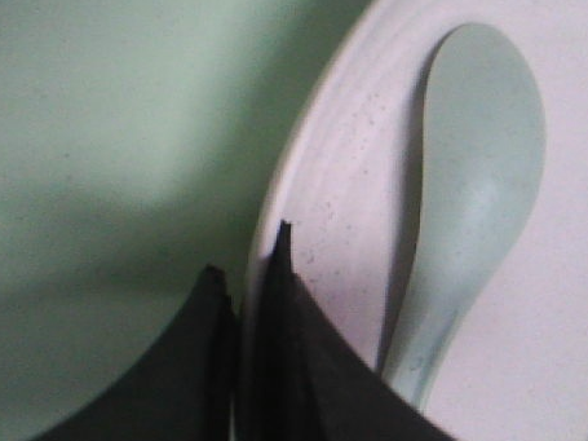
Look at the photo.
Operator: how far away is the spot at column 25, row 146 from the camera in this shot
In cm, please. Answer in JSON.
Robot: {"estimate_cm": 11.8}
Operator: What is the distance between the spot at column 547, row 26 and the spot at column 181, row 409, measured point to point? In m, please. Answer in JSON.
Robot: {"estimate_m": 0.153}
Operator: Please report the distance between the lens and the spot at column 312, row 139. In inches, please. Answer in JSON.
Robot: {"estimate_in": 5.3}
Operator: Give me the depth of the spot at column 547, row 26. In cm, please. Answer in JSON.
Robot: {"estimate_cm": 17.8}
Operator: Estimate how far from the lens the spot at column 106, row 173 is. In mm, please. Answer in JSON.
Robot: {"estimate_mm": 127}
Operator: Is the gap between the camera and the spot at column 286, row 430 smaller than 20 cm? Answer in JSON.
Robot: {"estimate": true}
